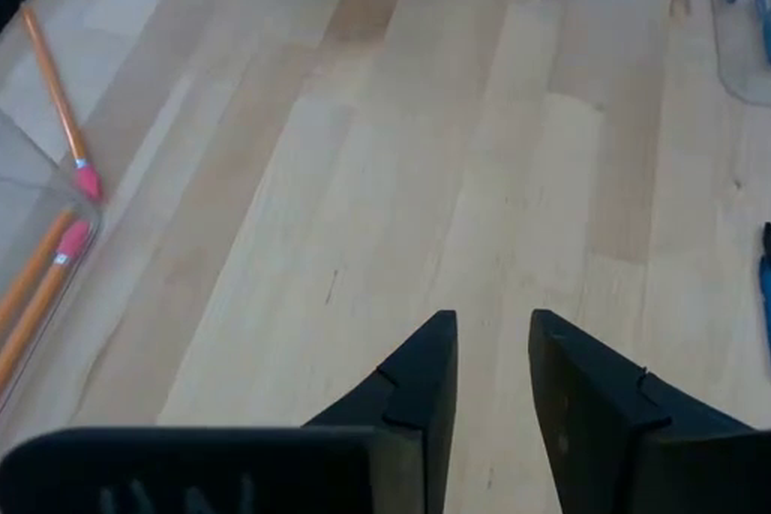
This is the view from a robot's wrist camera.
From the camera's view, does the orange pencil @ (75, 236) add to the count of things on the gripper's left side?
Yes
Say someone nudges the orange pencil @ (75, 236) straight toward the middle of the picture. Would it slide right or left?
Right
